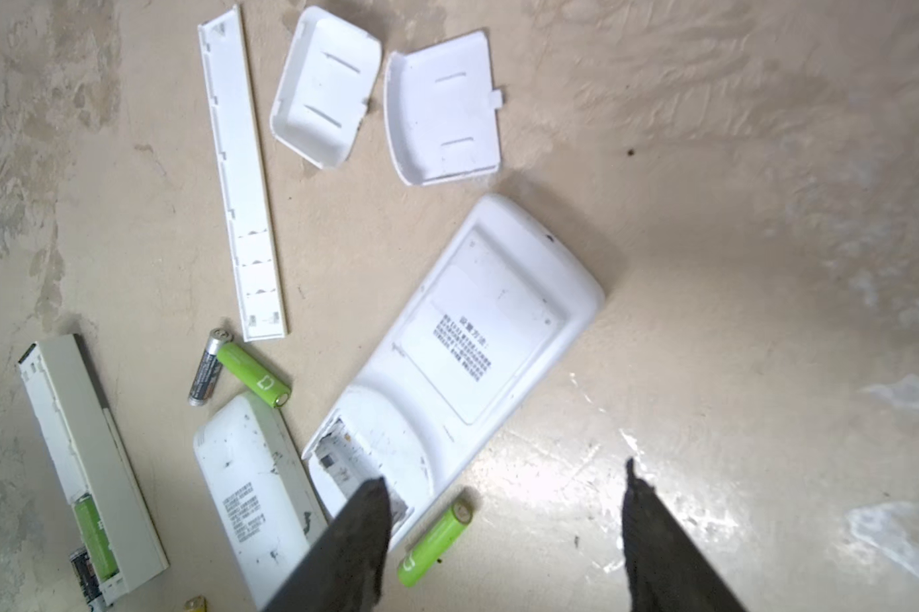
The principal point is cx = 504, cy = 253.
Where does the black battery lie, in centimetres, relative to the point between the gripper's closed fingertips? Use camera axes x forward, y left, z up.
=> (13.7, 15.2, -0.4)
